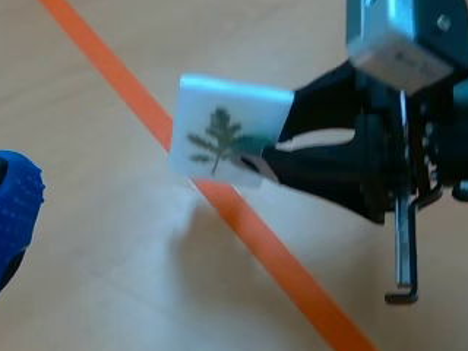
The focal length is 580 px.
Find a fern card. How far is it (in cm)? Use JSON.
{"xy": [221, 111], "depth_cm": 30.4}
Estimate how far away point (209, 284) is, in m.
0.345
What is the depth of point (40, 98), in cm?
43.4
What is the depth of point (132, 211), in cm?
37.5
